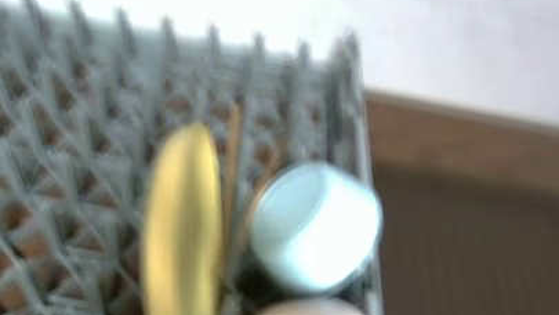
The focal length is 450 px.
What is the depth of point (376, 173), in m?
0.538
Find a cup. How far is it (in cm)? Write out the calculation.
Pixel: (315, 228)
Opposite edges: (285, 289), (344, 172)
Span in pixels = √((344 - 285)² + (289 - 172)²) = 131 px
True span ≈ 11.1 cm
Distance from the camera = focal length × true span / span in pixels = 450 × 11.1 / 131 = 38.1 cm
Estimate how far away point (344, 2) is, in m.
0.520
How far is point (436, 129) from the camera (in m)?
0.598
